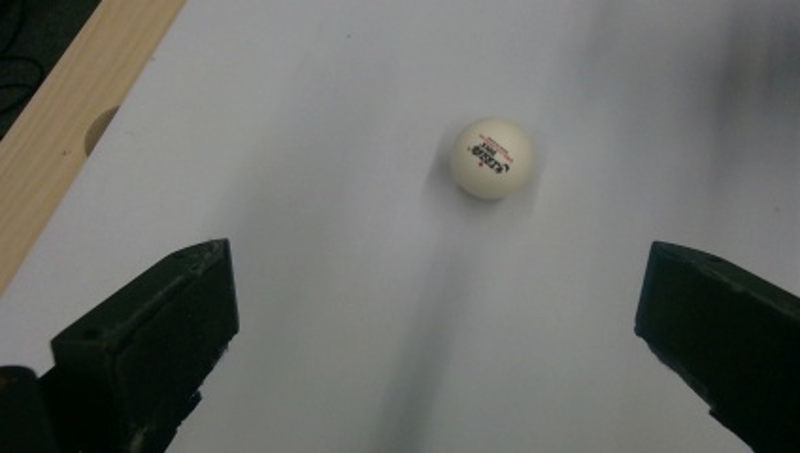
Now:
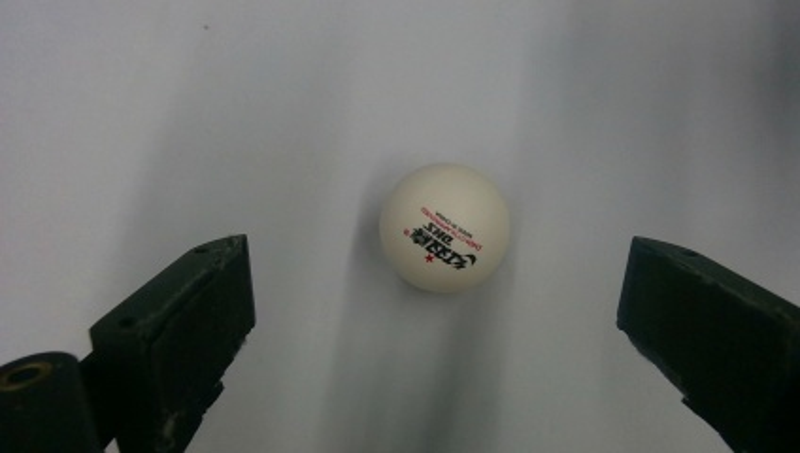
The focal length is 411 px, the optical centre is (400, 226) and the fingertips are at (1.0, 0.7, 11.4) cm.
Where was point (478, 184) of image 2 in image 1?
[515, 129]
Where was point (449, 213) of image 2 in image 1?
[496, 138]
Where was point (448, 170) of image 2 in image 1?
[497, 119]
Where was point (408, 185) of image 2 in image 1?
[472, 125]
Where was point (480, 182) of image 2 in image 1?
[517, 129]
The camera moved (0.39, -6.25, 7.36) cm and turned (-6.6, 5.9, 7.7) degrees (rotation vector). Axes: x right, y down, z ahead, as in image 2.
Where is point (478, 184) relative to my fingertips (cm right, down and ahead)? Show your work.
In image 1: (515, 129)
Lens distortion: small
With the camera's turn undone = (515, 129) rotated by (6.6, -5.9, -7.7) degrees = (457, 68)
Disparity in y = 68 − 184 = -116 px
Pixels from centre = 68 − 226 = -158 px
Depth = (focal length × move down − pixels from centre × move ahead) ÷ disparity = (411 × (-6.25) − (-158) × 7.36) ÷ (-116) = (-2568.75 − (-1162.88)) ÷ (-116) = -1405.87 ÷ (-116) = 12.1 cm
Right of the camera = (x − centre x) × depth ÷ focal length = (478 − 400) × 12.1 ÷ 411 = 2.3 cm
Down from the camera = (y − centre y) × depth ÷ focal length = (184 − 226) × 12.1 ÷ 411 = -1.2 cm
From the fingertips = (right, down, depth) − fingertips = (2.3, -1.2, 12.1) − (1.0, 0.7, 11.4) = (1.3, -1.9, 0.7) cm
Would the fingertips close on that exact spot? maybe
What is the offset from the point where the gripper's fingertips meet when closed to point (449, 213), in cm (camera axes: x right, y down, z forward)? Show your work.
In image 1: (496, 138)
Lens distortion: small
With the camera's turn undone = (496, 138) rotated by (6.6, -5.9, -7.7) degrees = (439, 80)
Disparity in y = 80 − 213 = -133 px
Pixels from centre = 80 − 226 = -146 px
Depth = (focal length × move down − pixels from centre × move ahead) ÷ disparity = (411 × (-6.25) − (-146) × 7.36) ÷ (-133) = (-2568.75 − (-1074.56)) ÷ (-133) = -1494.19 ÷ (-133) = 11.2 cm
Right of the camera = (x − centre x) × depth ÷ focal length = (449 − 400) × 11.2 ÷ 411 = 1.3 cm
Down from the camera = (y − centre y) × depth ÷ focal length = (213 − 226) × 11.2 ÷ 411 = -0.4 cm
From the fingertips = (right, down, depth) − fingertips = (1.3, -0.4, 11.2) − (1.0, 0.7, 11.4) = (0.3, -1.1, -0.2) cm
Would the fingertips close on that exact spot? maybe
